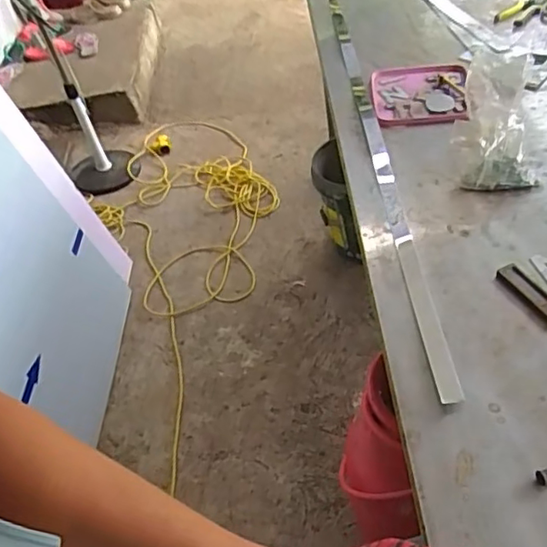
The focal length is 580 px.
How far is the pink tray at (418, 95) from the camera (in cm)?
107.1
